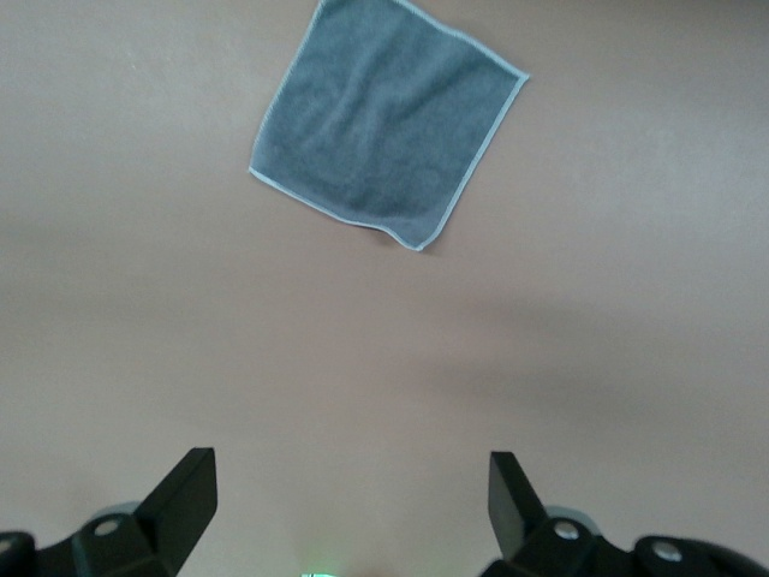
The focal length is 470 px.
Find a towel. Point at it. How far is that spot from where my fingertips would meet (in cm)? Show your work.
Where the fingertips would meet: at (356, 459), depth ~ 16.4 cm
Towel: at (388, 108), depth ~ 50.5 cm
Ahead = object depth - fingertip depth = 50.5 - 16.4 = 34.1 cm
Right of the fingertips ~ 1.2 cm
Down from the fingertips ~ -25.8 cm
Total distance = sqrt(ahead**2 + right**2 + down**2) = sqrt(34.1**2 + 1.2**2 + (-25.8)**2) = 42.8 cm
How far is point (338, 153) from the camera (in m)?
0.518
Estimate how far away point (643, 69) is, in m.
0.494
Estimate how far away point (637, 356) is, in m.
0.571
